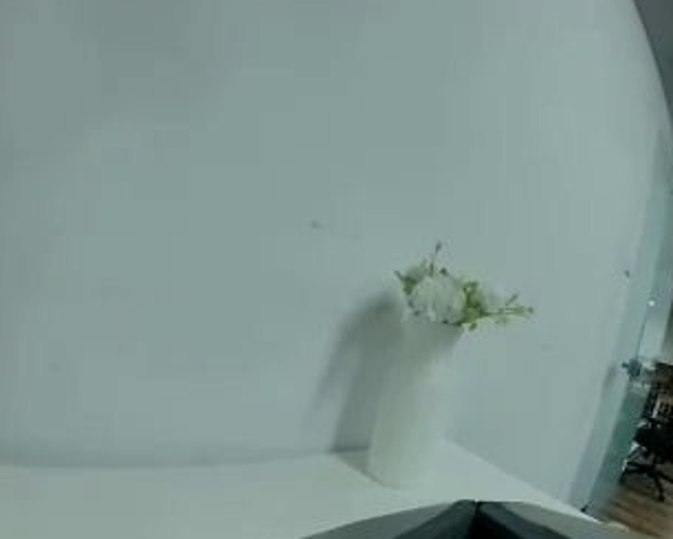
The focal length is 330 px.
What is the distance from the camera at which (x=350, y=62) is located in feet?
1.472

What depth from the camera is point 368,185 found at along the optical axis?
47.7cm

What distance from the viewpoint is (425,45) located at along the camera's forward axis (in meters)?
0.497

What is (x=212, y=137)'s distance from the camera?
0.388m

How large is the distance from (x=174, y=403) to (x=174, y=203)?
21.6 cm

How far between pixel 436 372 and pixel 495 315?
108 millimetres

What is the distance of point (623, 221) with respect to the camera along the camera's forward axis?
94.8 cm

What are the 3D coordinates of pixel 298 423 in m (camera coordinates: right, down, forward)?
(-0.063, 0.207, 0.446)

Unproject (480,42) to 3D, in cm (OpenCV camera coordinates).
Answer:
(22.7, -43.8, 54.6)

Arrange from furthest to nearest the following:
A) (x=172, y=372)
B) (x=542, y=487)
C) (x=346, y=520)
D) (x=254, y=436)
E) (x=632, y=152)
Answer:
1. (x=632, y=152)
2. (x=542, y=487)
3. (x=254, y=436)
4. (x=172, y=372)
5. (x=346, y=520)

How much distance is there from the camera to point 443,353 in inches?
15.64

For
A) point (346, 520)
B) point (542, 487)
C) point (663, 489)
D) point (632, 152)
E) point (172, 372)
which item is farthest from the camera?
point (663, 489)

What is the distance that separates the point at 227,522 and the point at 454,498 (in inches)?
11.19

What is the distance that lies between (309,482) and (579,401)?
3.455 ft

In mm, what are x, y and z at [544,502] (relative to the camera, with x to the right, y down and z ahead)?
(283, 345, 342)

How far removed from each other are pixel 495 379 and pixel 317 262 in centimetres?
48.2

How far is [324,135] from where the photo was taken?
44.4cm

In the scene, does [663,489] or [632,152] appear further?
[663,489]

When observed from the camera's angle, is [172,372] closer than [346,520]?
No

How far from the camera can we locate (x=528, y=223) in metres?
0.652

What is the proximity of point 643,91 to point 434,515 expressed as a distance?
1.769m

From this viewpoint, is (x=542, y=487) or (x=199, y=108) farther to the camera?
(x=542, y=487)

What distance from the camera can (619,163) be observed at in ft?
2.900
